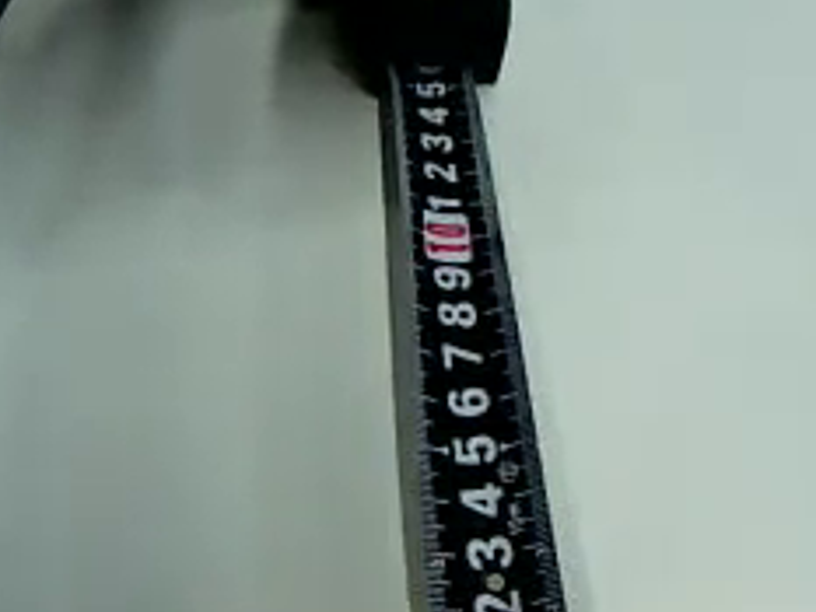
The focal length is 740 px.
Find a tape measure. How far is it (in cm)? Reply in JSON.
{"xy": [488, 582], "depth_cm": 12.2}
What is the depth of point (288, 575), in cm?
13.5
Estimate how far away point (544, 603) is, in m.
0.120
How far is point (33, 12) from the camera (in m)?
0.237
